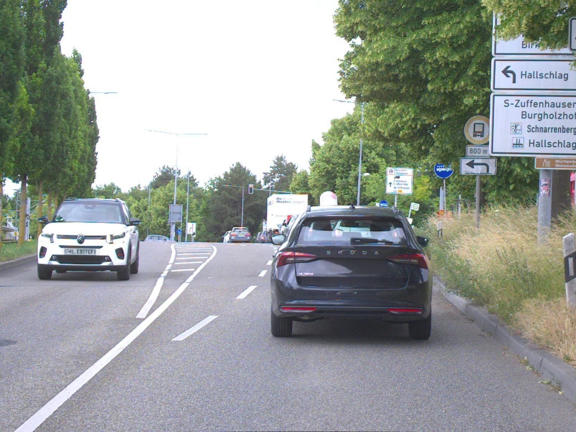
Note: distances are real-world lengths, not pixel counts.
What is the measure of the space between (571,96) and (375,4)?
22.7ft

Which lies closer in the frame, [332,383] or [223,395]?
[223,395]

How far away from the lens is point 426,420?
865 cm

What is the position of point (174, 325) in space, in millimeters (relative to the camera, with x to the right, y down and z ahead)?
(-1372, 1315, 14884)

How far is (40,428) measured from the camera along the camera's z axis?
8.28 metres

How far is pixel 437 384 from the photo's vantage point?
10.4 meters

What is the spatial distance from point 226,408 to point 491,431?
6.58ft

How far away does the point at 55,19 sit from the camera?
136 ft

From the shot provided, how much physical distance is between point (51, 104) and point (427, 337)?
32.0 meters

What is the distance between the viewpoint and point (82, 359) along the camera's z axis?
1180 centimetres

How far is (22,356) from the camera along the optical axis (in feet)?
39.1

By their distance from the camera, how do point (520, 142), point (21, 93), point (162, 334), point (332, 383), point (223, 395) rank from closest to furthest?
point (223, 395) → point (332, 383) → point (162, 334) → point (520, 142) → point (21, 93)

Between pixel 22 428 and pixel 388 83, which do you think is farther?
pixel 388 83

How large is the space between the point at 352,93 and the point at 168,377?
61.5 feet

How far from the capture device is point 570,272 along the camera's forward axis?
14730 mm

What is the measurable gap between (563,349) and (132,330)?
5306mm

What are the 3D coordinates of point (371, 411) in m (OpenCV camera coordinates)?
(0.61, 1.42, 9.04)

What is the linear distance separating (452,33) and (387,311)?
12293mm

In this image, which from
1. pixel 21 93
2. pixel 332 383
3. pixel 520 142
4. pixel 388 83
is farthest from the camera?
pixel 21 93

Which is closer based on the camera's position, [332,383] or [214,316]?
[332,383]

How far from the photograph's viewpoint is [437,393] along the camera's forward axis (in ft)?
32.5

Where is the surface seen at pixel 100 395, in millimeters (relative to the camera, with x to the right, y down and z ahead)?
(-1457, 1385, 9615)

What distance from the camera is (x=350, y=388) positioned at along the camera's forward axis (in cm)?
1013
